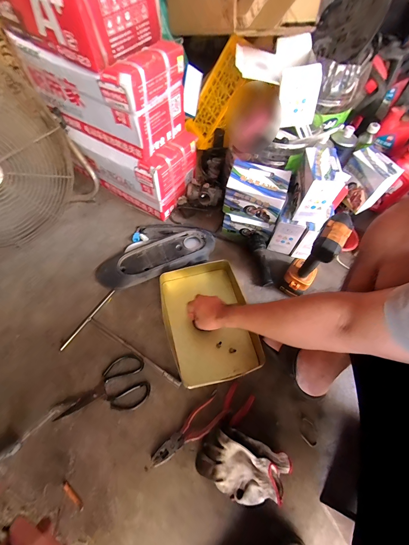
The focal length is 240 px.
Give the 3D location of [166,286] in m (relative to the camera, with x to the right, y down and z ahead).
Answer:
(-0.111, 0.041, 0.701)

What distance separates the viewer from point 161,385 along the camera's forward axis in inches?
23.00

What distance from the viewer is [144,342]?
2.065 ft

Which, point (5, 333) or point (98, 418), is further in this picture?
point (5, 333)

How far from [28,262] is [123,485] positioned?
2.071ft

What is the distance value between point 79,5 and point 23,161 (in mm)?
344

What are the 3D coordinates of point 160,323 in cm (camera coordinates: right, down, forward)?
(-12.0, 13.7, 65.2)

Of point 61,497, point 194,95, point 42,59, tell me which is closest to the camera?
point 61,497

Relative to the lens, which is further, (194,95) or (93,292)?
(194,95)

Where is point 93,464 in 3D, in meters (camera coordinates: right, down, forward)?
(-0.236, 0.408, 0.513)

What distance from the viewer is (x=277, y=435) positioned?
1.825ft

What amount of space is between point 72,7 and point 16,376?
30.78 inches

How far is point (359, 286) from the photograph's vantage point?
0.359 m

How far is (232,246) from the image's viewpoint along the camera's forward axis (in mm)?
782

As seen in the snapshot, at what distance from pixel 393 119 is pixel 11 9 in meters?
1.152

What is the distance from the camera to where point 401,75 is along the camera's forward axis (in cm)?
110.1

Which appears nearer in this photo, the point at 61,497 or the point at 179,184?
the point at 61,497

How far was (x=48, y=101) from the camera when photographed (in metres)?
0.705

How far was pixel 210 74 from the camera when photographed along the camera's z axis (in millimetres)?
721

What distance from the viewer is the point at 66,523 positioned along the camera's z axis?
465 millimetres

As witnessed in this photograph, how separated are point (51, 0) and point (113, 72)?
0.439ft

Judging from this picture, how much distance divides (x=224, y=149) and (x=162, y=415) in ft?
2.658

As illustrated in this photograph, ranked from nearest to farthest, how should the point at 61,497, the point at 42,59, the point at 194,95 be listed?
the point at 61,497
the point at 42,59
the point at 194,95
